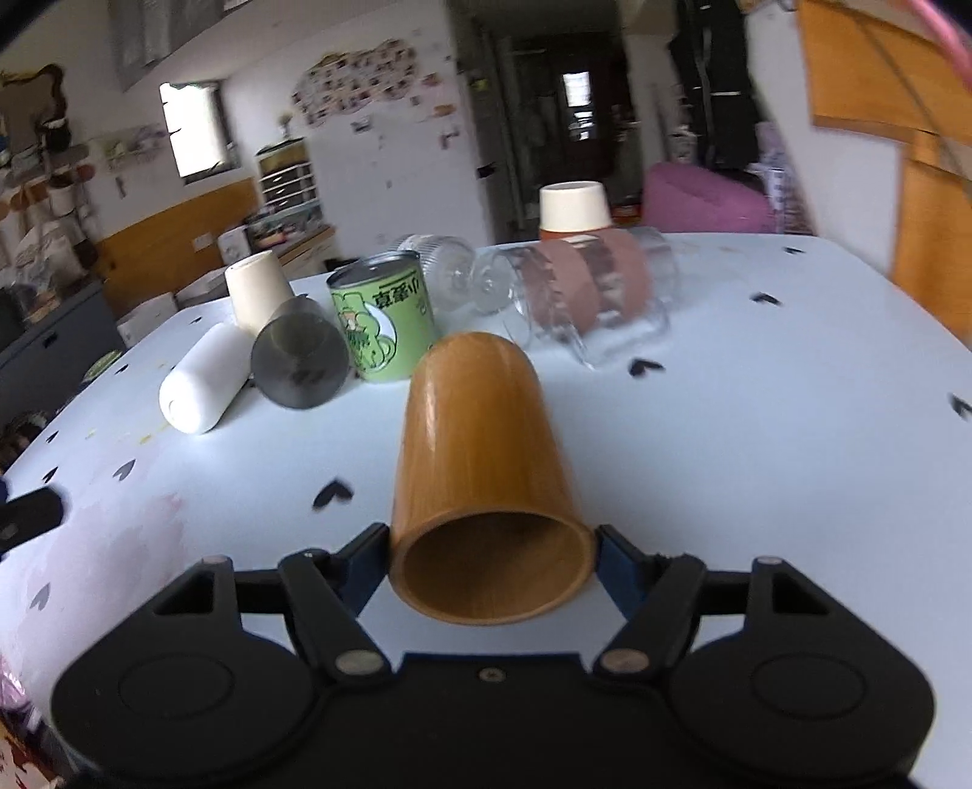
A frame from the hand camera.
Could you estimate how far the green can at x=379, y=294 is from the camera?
28.1 centimeters.
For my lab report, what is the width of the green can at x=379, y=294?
6.3 centimeters.
